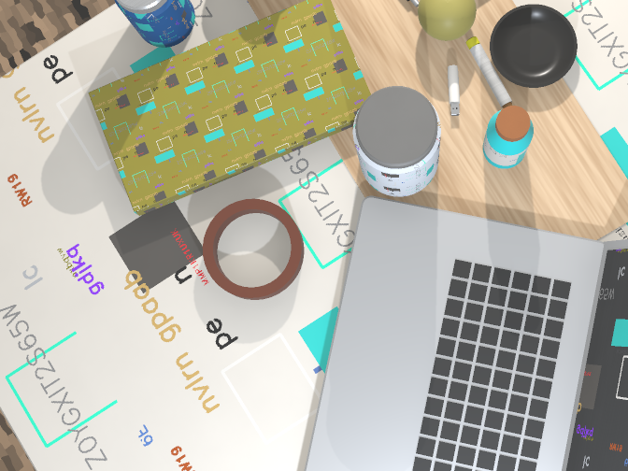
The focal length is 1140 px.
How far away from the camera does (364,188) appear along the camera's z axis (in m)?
1.121

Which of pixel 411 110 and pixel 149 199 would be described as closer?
pixel 411 110

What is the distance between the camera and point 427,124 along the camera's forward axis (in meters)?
0.978

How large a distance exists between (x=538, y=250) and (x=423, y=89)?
19.6 centimetres

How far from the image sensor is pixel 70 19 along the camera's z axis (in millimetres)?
1861

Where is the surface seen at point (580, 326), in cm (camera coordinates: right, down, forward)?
(25.1, 8.6, 107.2)

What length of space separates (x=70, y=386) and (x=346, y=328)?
0.912 feet

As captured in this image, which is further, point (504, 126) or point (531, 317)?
point (531, 317)

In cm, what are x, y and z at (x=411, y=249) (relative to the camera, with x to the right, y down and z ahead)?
(9.4, 1.4, 109.6)

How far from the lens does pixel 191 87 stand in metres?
1.127

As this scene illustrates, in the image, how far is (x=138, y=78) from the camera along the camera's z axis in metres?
1.133

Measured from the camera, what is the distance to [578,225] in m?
1.097

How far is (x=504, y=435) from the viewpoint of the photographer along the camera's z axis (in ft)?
3.491

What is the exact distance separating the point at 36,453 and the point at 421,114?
500 mm

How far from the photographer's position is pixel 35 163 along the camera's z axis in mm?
1157

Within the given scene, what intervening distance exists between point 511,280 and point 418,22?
274mm
